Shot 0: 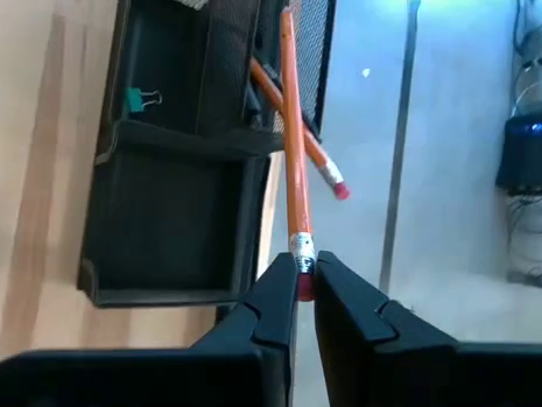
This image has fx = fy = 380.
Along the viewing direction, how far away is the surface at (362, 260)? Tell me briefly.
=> About 1.67 meters from the camera.
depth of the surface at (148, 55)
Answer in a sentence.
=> Its depth is about 0.26 meters.
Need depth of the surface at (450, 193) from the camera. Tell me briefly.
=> Depth: 2.06 meters.
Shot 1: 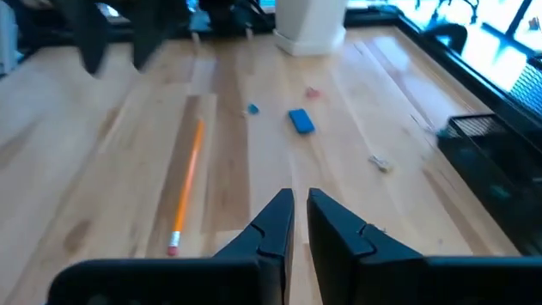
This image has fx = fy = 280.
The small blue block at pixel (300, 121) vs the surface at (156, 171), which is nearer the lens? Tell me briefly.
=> The surface at (156, 171), it seems.
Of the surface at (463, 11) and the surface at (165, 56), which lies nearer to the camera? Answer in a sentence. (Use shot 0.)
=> I'd say the surface at (165, 56).
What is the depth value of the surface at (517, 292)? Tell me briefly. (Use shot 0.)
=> Estimated at 2.55 meters.
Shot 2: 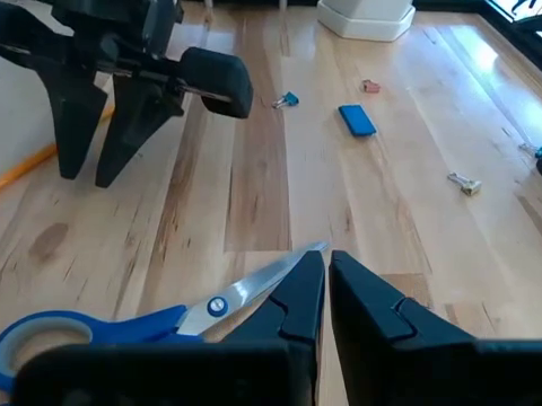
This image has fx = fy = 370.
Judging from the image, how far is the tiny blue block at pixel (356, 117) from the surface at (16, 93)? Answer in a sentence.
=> It's about 0.32 meters.
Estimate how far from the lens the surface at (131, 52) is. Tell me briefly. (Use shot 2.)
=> Depth: 0.25 meters.
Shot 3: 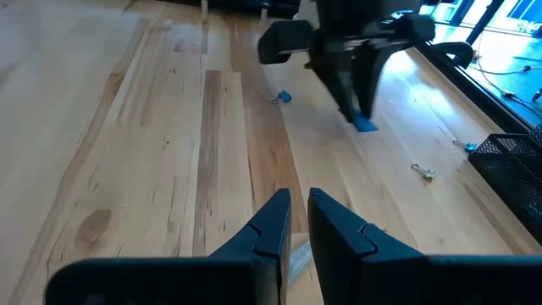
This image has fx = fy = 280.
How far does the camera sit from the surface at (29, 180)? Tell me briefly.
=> 0.20 meters from the camera.
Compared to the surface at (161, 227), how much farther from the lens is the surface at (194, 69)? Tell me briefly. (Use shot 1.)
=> Roughly 0.22 meters farther from the camera.
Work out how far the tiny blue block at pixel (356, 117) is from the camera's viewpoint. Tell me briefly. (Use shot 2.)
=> Looks like 0.33 meters.
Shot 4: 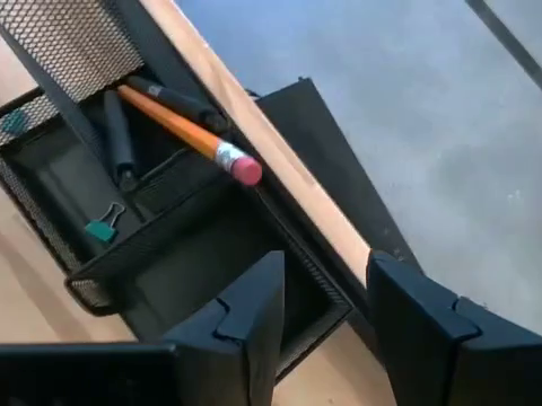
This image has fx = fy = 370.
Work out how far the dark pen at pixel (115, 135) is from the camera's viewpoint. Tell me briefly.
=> Close to 0.21 meters.
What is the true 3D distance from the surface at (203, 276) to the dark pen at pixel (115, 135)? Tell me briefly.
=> Just about 0.10 meters.
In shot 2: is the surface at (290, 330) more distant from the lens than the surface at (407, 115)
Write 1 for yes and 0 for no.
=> 0
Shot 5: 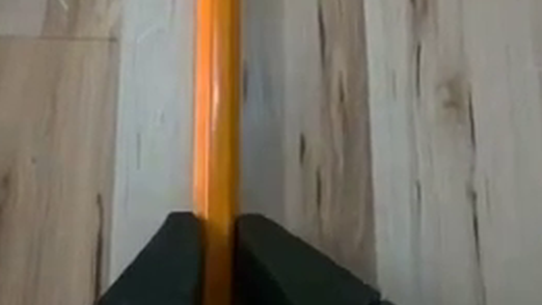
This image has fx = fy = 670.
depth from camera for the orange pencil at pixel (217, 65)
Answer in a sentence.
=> It's about 0.11 meters away.
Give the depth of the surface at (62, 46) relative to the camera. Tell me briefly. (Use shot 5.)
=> Maybe 0.12 meters.
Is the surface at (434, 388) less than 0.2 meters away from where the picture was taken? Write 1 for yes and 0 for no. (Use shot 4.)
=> 1
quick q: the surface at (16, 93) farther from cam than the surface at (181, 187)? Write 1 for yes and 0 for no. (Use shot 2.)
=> 1
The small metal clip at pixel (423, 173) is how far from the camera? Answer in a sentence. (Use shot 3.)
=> The depth is 0.29 meters.
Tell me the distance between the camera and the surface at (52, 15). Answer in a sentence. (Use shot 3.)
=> The surface at (52, 15) sits about 0.37 meters away.
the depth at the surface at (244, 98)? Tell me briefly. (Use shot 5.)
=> Around 0.12 meters.
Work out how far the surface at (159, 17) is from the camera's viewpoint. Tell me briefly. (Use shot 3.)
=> 0.43 meters, roughly.
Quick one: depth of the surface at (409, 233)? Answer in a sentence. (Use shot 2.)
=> I'd say 0.25 meters.
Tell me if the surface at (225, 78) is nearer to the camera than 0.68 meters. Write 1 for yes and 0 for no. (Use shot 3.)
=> 1
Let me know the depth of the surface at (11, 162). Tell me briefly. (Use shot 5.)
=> Approximately 0.11 meters.
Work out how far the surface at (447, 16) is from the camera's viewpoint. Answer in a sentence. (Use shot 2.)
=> The camera is 0.54 meters from the surface at (447, 16).
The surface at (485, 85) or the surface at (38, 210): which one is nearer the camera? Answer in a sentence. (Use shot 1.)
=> The surface at (38, 210) sits closer.
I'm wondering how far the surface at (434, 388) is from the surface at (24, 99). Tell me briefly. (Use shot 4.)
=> 0.24 meters or so.
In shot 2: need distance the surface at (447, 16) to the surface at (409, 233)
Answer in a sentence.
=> It's about 0.46 meters.
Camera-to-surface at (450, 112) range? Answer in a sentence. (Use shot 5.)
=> It's about 0.12 meters away.
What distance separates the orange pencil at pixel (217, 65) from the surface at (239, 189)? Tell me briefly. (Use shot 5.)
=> Roughly 0.02 meters.
